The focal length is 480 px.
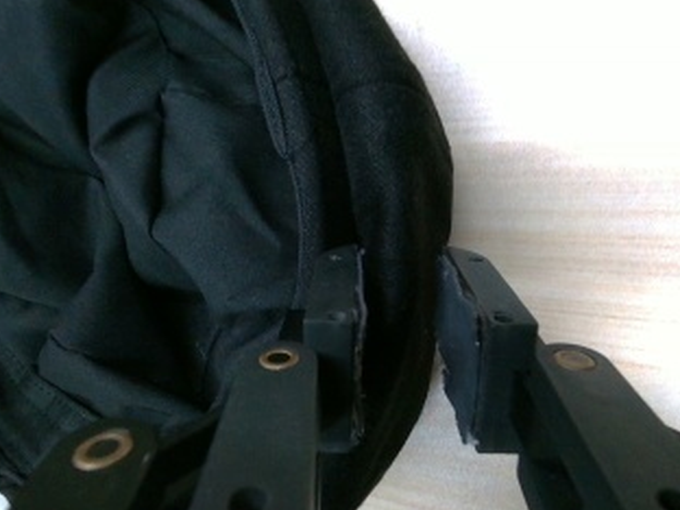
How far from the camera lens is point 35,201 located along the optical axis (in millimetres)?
163

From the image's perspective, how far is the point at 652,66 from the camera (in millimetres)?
127

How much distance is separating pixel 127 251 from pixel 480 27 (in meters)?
0.14

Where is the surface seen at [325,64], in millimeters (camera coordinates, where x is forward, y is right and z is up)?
(97, -3, 39)

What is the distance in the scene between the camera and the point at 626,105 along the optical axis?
13.0 centimetres

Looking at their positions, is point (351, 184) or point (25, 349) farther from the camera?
point (25, 349)

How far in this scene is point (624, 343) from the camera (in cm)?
13.4

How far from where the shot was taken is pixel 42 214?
0.16 m

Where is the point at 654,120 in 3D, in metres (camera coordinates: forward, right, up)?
(0.127, 0.087, 0.037)

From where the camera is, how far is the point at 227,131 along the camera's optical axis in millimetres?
133

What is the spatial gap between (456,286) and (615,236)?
0.247ft

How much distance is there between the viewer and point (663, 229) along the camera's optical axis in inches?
5.05

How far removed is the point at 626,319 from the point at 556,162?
1.97 inches

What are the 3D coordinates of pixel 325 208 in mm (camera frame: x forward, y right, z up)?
(97, -3, 10)

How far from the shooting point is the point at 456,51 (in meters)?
0.15

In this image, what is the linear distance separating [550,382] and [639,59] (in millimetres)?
110

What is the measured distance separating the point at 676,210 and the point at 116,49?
0.17m

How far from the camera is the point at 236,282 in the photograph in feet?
0.44

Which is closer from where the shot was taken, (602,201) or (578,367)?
(578,367)

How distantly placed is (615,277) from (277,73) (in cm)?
10.9

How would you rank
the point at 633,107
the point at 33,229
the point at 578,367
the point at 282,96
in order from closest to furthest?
the point at 578,367 → the point at 282,96 → the point at 633,107 → the point at 33,229

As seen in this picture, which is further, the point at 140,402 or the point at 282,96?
the point at 140,402

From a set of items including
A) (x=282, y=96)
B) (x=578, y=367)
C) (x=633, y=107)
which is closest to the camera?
(x=578, y=367)
